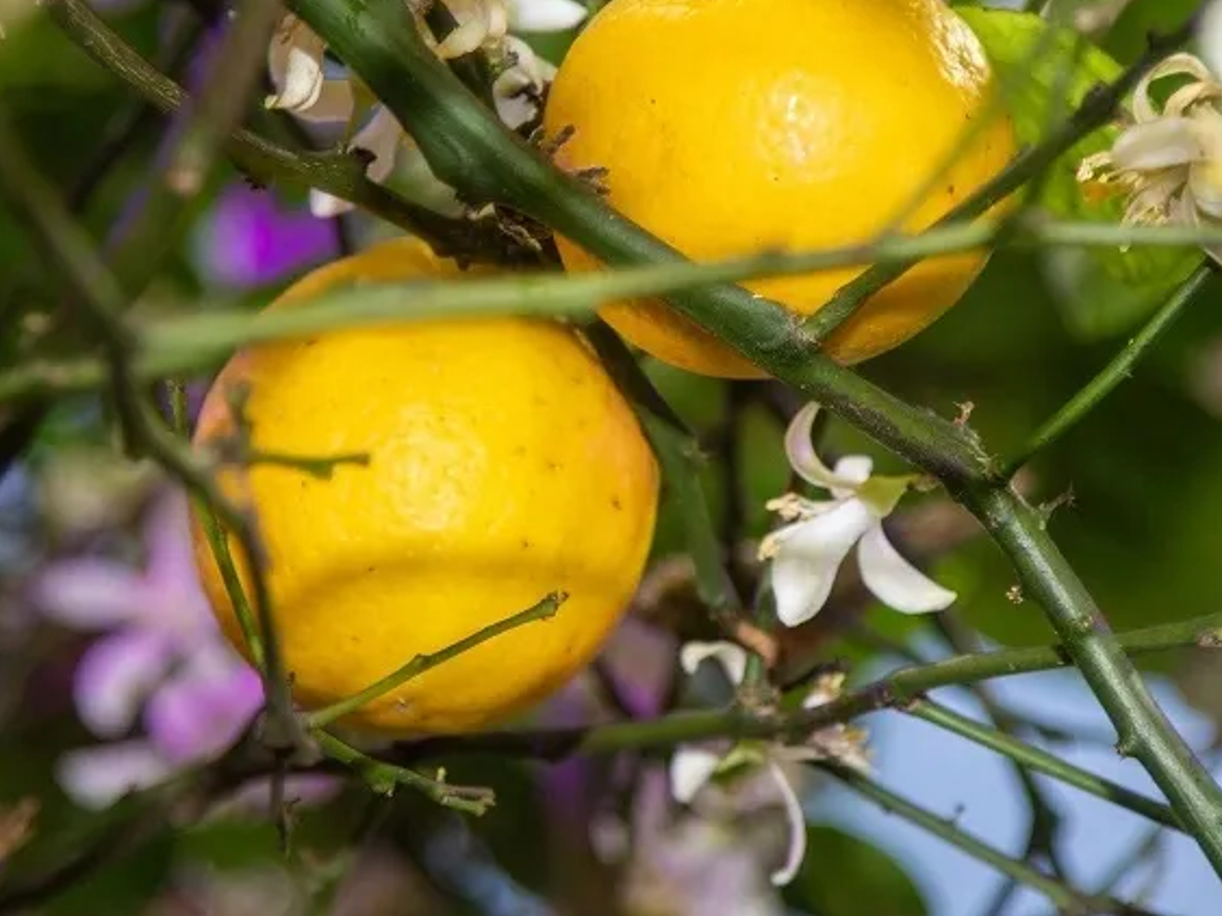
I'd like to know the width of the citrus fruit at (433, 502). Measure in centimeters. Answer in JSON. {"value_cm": 5.5}
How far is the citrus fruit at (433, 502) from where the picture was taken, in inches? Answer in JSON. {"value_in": 17.1}
